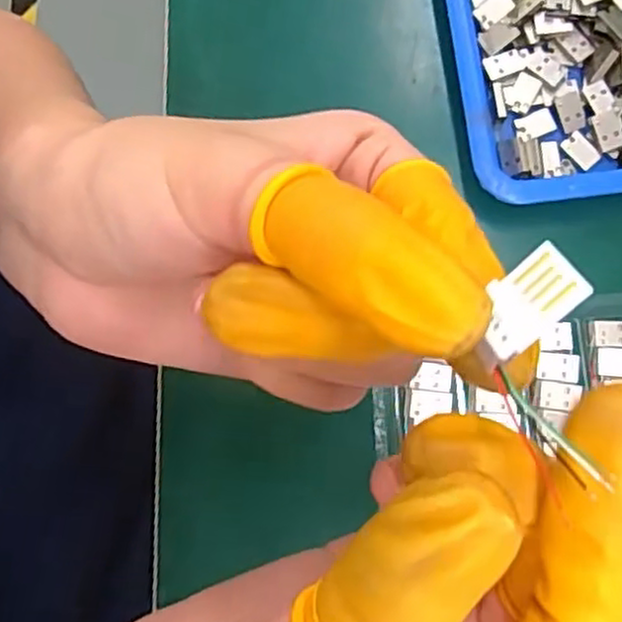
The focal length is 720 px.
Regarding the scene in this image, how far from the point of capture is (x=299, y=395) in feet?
0.54

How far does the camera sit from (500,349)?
0.360 feet

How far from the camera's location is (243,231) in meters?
0.13

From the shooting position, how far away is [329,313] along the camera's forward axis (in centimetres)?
13.0

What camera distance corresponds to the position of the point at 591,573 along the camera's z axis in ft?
0.36

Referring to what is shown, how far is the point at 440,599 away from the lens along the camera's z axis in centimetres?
10.1

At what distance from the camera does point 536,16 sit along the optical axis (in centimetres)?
32.9

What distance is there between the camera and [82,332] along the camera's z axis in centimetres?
18.5
